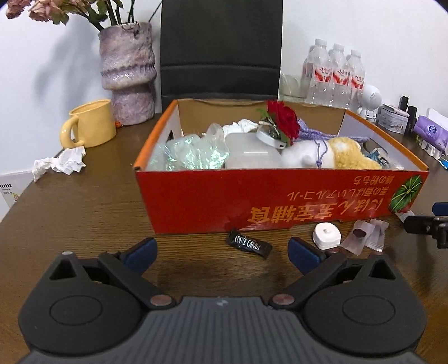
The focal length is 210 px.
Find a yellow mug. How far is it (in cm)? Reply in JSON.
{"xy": [91, 121], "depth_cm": 31.9}
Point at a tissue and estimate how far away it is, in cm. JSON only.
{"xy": [69, 161], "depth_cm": 27.3}
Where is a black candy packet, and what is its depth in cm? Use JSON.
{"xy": [235, 239], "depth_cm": 17.2}
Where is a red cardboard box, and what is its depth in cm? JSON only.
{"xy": [213, 200], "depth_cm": 15.8}
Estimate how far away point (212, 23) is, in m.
0.322
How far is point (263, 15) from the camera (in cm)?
30.7
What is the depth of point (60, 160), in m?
0.272
